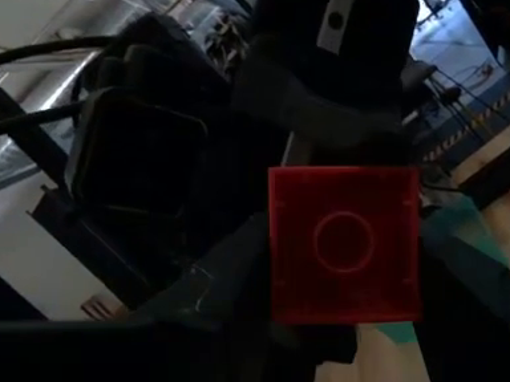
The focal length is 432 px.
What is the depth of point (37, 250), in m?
4.302
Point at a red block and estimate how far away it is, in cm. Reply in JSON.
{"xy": [343, 243], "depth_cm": 8.7}
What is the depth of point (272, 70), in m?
0.143
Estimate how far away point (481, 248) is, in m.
0.487
